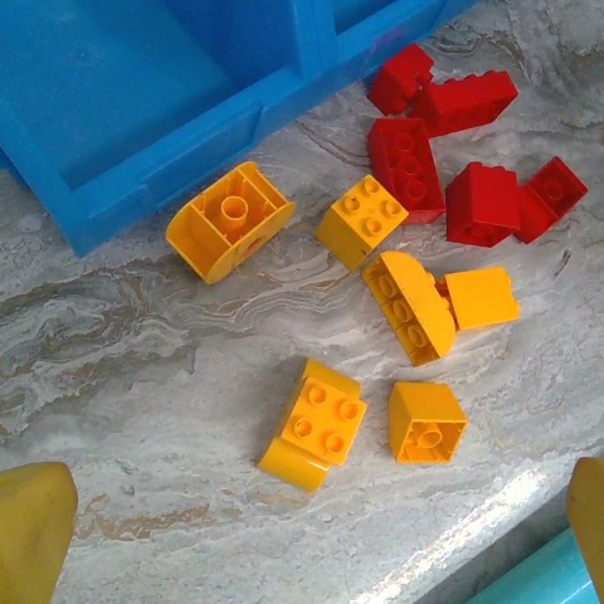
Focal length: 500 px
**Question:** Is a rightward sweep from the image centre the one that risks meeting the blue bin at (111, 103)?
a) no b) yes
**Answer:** a

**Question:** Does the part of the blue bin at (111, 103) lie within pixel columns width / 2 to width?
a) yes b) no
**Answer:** b

